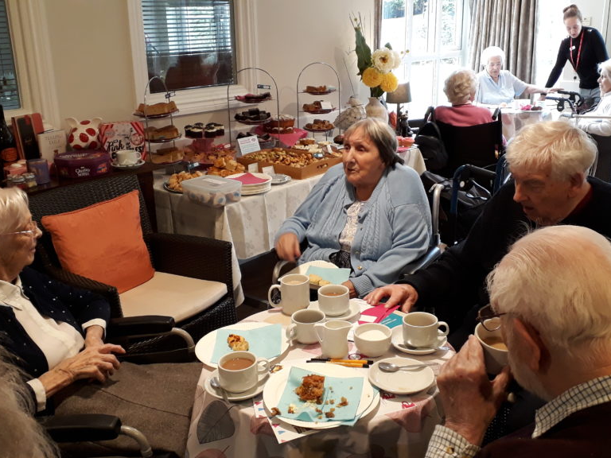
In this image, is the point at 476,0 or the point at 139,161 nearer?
the point at 139,161

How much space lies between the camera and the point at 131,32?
3.56m

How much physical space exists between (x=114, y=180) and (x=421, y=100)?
4.97 m

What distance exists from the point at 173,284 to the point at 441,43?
18.0 feet

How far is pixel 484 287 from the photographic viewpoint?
6.72ft

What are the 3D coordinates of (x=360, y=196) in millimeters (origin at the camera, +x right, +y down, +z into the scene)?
(231, -134, 2571)

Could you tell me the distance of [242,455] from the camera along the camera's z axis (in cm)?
140

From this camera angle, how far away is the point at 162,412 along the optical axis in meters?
1.72

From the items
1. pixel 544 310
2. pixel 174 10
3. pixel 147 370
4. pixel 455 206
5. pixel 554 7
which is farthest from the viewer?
pixel 554 7

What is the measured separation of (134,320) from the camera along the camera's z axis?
6.81 ft

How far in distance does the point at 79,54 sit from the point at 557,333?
10.0ft

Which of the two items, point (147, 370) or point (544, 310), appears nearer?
point (544, 310)

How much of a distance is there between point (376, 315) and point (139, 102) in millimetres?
2468

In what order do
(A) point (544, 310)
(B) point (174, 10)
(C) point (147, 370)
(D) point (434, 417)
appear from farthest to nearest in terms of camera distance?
(B) point (174, 10), (C) point (147, 370), (D) point (434, 417), (A) point (544, 310)

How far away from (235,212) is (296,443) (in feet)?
6.49

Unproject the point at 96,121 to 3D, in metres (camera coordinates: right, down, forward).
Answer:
(-1.10, -0.57, 3.29)

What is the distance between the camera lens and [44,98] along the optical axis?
10.5 feet

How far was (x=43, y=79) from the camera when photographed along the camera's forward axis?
319 centimetres

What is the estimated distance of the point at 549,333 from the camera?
103 centimetres

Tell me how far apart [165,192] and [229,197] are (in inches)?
16.9

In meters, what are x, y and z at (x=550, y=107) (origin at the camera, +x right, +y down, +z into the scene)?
(2.15, -1.06, 5.35)

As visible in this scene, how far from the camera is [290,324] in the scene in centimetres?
165

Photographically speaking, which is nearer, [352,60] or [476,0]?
[352,60]
